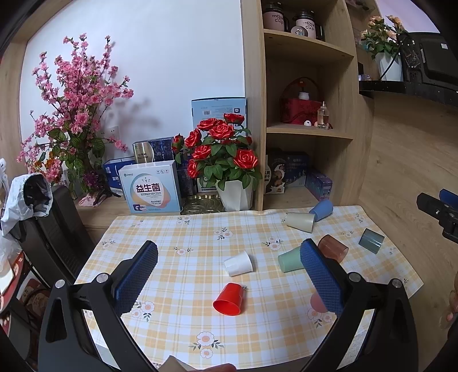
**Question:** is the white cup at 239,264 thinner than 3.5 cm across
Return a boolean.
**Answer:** False

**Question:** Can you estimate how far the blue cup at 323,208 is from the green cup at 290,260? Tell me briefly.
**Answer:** Just about 33.3 cm.

